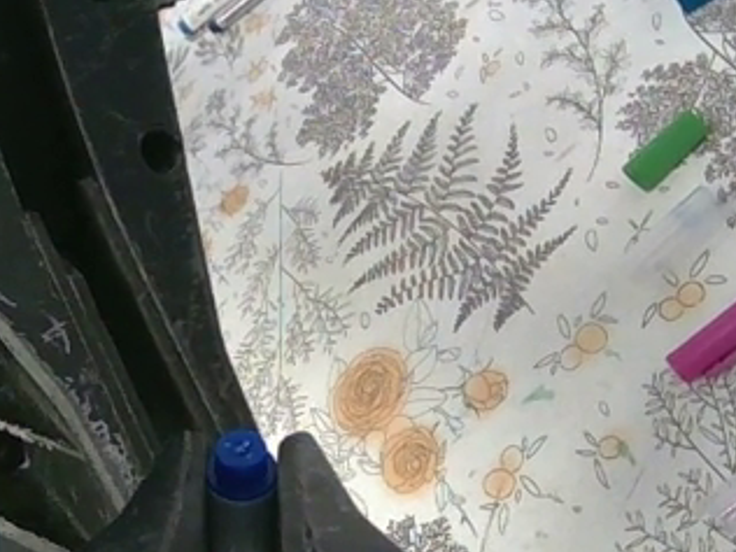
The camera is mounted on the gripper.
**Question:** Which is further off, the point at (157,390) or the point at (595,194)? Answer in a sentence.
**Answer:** Comparing the point at (595,194) and the point at (157,390), the more distant object is the point at (595,194).

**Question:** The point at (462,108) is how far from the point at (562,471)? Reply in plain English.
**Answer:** Straight-line distance, the point at (562,471) to the point at (462,108): 18.8 centimeters.

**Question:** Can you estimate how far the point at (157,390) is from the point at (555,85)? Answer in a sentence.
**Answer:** The vector from the point at (555,85) to the point at (157,390) has a length of 31.3 centimeters.

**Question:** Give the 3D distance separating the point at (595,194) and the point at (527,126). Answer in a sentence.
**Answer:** Taking depth into account, the point at (595,194) and the point at (527,126) are 5.4 centimeters apart.

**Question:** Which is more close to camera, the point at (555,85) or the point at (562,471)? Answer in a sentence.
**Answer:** Comparing the point at (555,85) and the point at (562,471), the smaller distance from the camera belongs to the point at (562,471).

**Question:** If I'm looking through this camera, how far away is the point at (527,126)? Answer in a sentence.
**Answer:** Along the camera's viewing axis, the point at (527,126) is 43.8 centimeters out.

